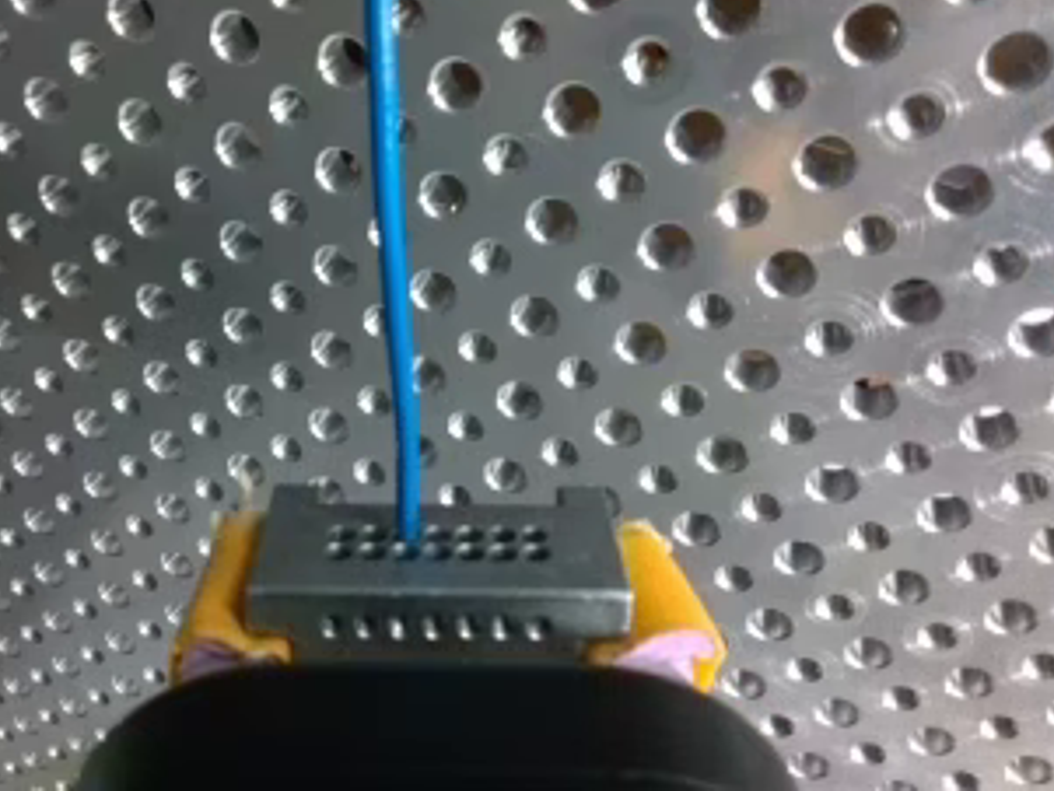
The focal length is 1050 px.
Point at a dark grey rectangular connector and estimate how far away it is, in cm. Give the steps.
Pixel: (505, 589)
Edges: (254, 573), (625, 577)
Span in pixels = √((625 - 254)² + (577 - 573)²) = 371 px
Physical span ≈ 4.0 cm
Depth = focal length × physical span / span in pixels = 1050 × 4.0 / 371 = 11.3 cm
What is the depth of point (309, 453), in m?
0.236
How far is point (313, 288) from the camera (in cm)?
20.9
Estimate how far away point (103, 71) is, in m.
0.197
